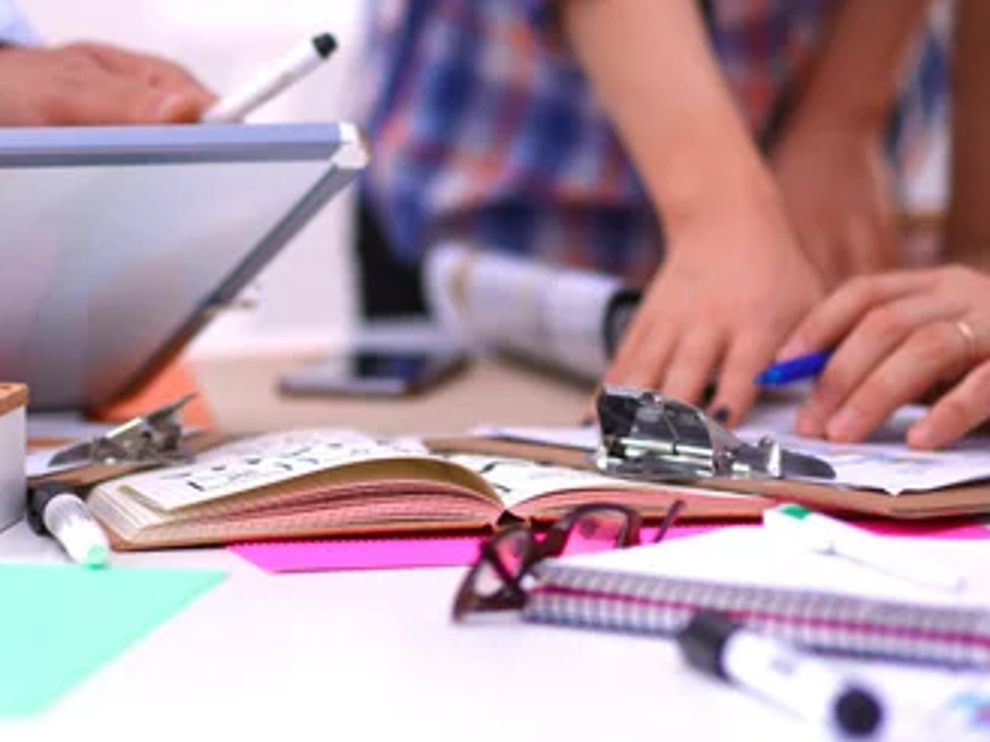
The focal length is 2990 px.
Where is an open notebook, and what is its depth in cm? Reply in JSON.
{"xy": [360, 493], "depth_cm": 115.3}
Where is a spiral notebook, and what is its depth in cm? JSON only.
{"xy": [858, 595], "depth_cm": 95.9}
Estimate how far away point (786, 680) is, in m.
0.915
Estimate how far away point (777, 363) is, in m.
1.336
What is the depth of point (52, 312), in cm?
137.6
